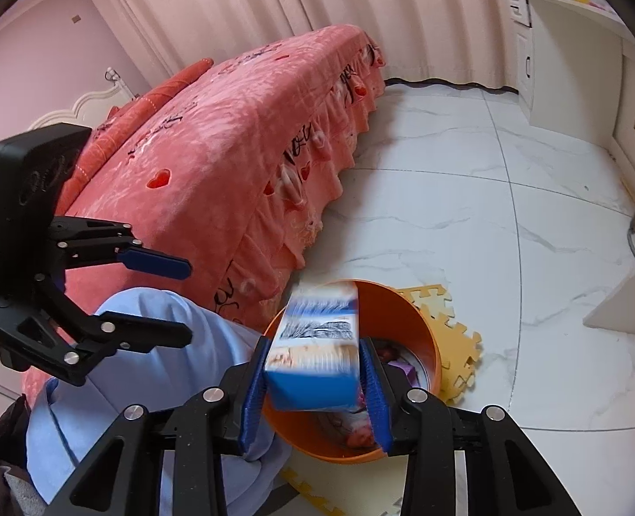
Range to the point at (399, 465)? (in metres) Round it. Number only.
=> 0.42
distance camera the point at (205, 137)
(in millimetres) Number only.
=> 433
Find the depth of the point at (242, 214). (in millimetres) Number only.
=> 502
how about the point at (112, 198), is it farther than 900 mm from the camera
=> no
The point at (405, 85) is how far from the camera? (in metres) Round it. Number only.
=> 1.43
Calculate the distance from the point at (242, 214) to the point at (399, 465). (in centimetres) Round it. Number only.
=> 61
